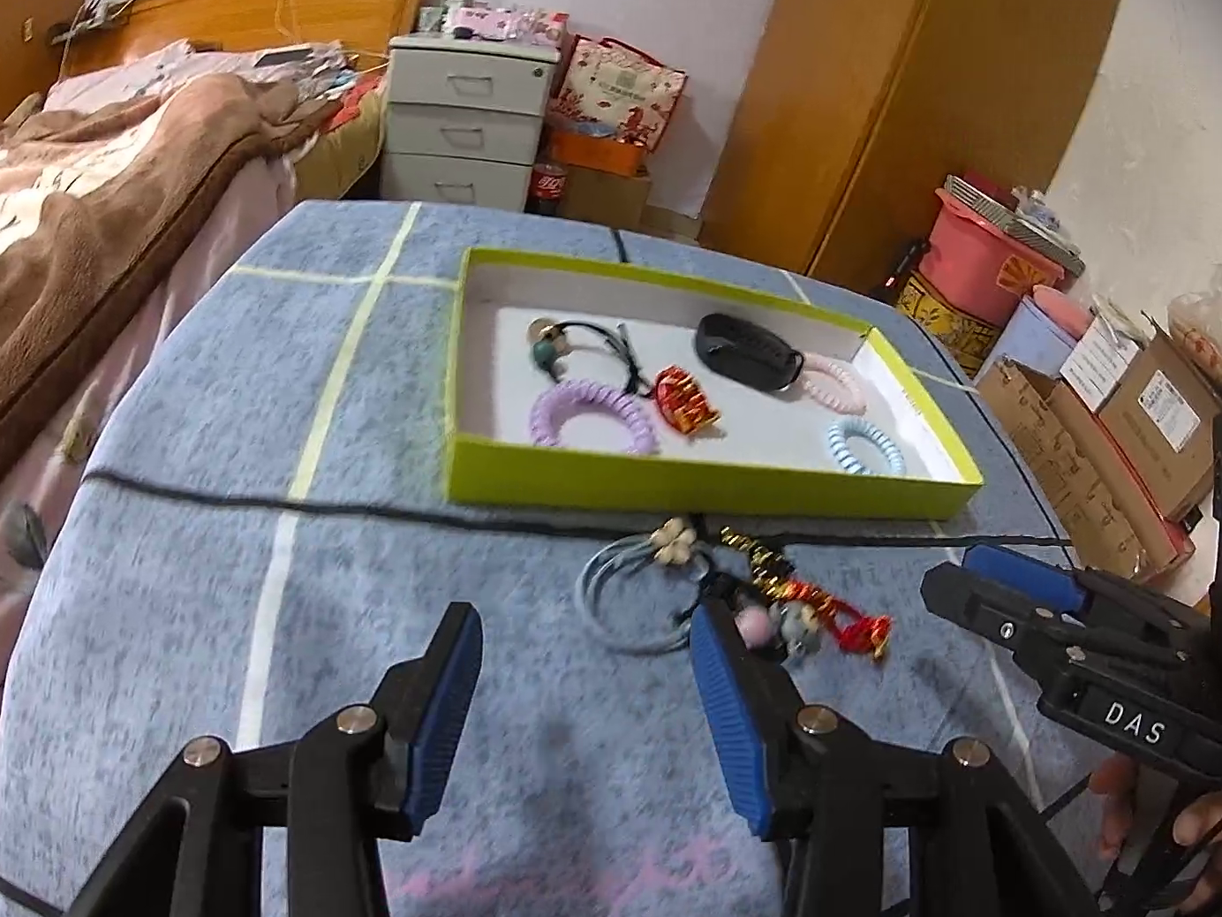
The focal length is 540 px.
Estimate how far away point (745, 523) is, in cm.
22.2
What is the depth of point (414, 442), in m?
0.210
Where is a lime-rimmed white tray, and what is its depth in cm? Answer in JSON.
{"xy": [681, 477], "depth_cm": 19.8}
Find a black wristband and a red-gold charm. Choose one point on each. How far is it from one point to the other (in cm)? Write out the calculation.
Black wristband: pixel (747, 351), depth ≈ 28.0 cm
Red-gold charm: pixel (685, 399), depth ≈ 24.8 cm
Offset in the image plane ≈ 5.2 cm
Depth offset = 28.0 - 24.8 = 3.2 cm
Straight-line distance = √(offset in the image plane² + depth offset²) = √(5.2² + 3.2²) = 6.1 cm
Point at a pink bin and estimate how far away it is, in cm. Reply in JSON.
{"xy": [990, 265], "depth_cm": 80.3}
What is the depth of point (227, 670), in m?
0.130
